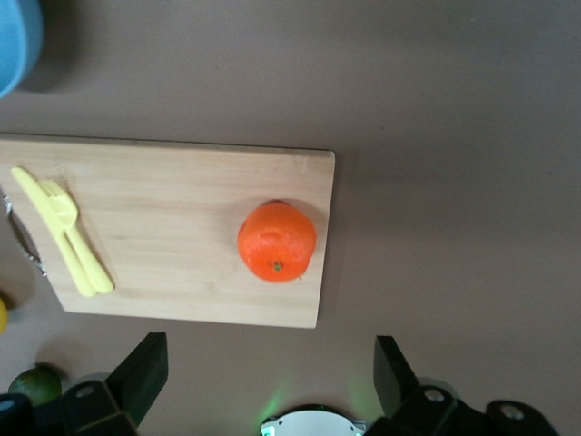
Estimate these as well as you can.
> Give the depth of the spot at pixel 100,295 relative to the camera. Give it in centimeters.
approximately 43.3 centimetres
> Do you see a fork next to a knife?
Yes, a yellow fork is lying next to a yellow knife.
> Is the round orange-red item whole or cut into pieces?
It looks whole.
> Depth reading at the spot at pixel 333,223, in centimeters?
approximately 37.4 centimetres
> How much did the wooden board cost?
I can't tell the board's price from this photo.
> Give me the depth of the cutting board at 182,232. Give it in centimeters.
approximately 37.0 centimetres
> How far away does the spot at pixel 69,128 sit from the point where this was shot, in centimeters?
approximately 32.3 centimetres
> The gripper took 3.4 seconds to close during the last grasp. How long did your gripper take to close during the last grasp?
3.4 seconds
